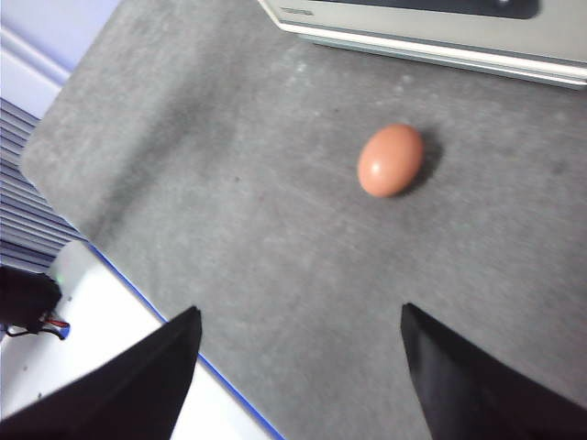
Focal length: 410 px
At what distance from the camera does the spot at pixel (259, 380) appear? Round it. 33cm.
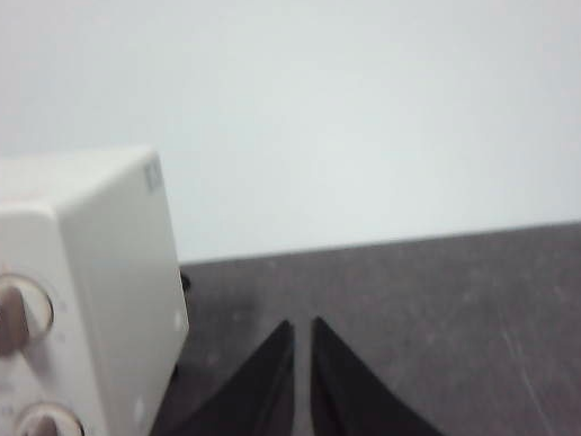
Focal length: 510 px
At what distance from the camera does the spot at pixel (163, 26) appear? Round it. 66cm.
